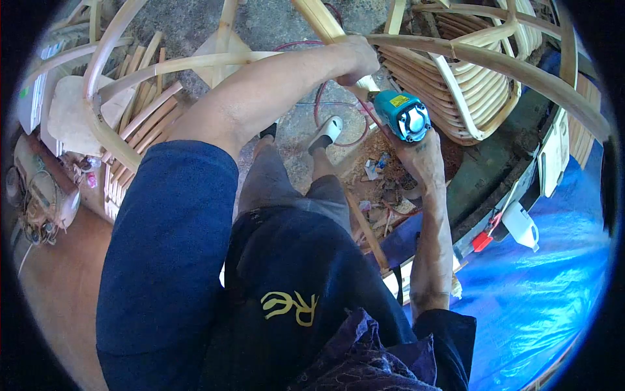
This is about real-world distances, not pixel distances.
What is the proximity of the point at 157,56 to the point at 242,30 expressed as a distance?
48.0 centimetres

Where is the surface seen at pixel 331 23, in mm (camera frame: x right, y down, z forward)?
(39, -294, 268)

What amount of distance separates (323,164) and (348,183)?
0.538 meters

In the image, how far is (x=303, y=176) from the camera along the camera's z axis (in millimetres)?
1326

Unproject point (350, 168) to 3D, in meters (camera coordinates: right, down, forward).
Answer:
(0.280, -0.135, 1.351)

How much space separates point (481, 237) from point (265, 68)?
117.0 centimetres

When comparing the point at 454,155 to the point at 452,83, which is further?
the point at 454,155

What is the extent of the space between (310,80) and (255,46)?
33.30 inches

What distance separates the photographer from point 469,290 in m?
1.010

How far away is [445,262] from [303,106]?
0.990 m

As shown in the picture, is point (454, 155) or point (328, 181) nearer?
point (328, 181)

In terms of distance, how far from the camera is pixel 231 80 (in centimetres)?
17.6

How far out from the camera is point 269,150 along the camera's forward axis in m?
0.663

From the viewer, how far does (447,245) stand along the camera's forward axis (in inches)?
11.00

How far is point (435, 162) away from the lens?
0.898ft

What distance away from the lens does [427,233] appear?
0.295 meters

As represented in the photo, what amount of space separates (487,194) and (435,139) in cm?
70.2

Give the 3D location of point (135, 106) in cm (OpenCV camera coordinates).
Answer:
(-92.8, -43.5, 69.2)

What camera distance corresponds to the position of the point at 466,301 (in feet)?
3.305

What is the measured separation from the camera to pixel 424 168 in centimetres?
27.9
